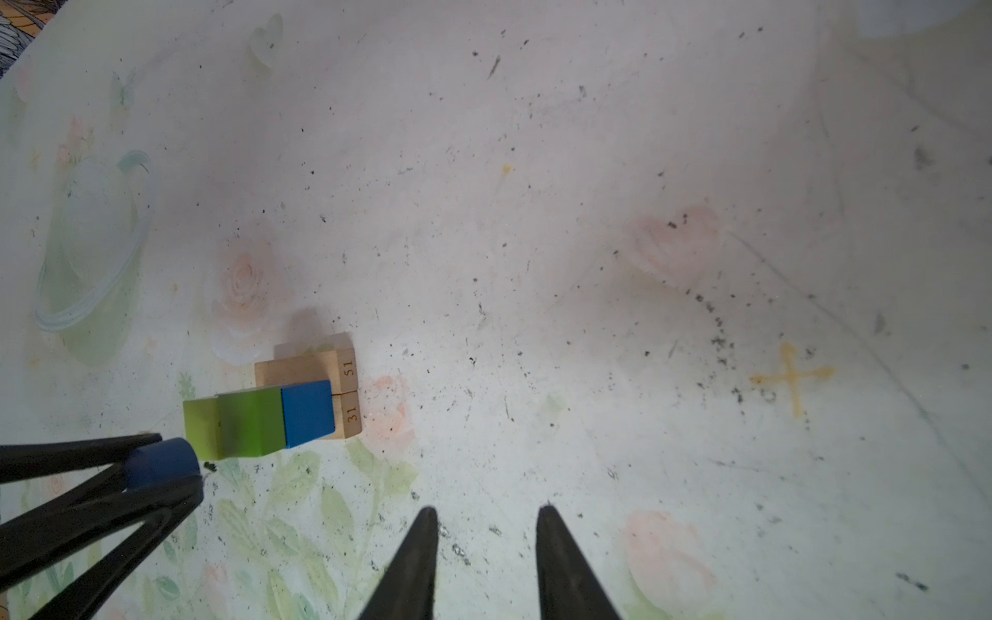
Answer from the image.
How much jaw opening does the dark blue cube at (306, 411) require (inches)? A rough figure will do. Return JSON.
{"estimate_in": 1}
What's the depth of the dark blue cube at (306, 411) in this frame (inches)? A rough figure will do. Return JSON.
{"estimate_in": 8}
